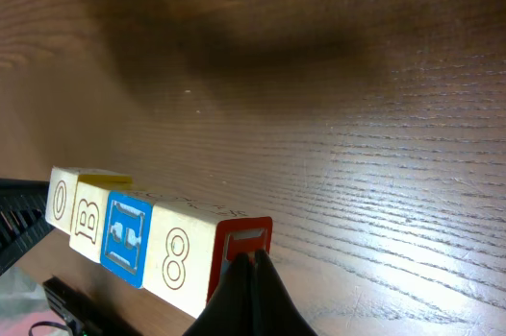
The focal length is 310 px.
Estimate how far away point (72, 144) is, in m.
0.388
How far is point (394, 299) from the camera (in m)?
0.183
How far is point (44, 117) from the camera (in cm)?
42.0
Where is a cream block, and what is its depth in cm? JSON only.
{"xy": [66, 177], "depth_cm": 14.6}
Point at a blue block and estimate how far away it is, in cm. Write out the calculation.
Pixel: (128, 210)
Endpoints: (120, 277), (131, 197)
Apparent size = √((131 - 120)² + (277 - 197)²) = 81 px
True size ≈ 2.9 cm
Depth = focal length · true size / apparent size = 310 · 2.9 / 81 = 11.1 cm
